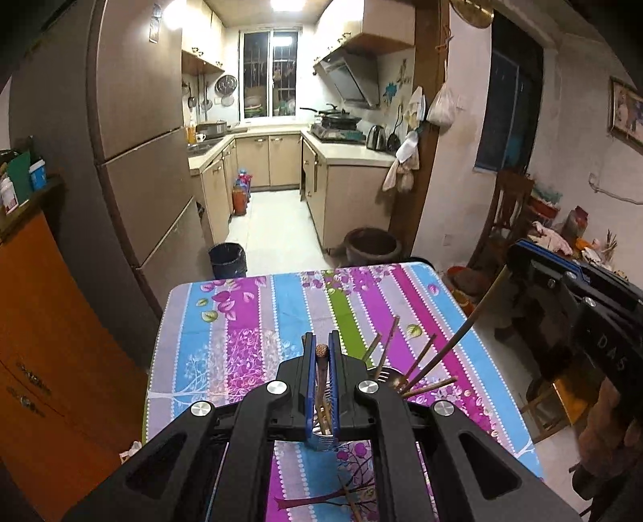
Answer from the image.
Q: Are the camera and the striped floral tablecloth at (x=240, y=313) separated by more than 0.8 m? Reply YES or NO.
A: NO
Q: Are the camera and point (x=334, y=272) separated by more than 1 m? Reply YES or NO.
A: NO
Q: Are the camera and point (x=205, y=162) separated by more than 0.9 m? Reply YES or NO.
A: YES
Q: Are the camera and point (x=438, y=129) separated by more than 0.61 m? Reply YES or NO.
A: YES
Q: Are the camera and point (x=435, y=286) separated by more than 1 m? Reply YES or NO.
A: NO
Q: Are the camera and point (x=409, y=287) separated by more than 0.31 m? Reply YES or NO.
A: YES
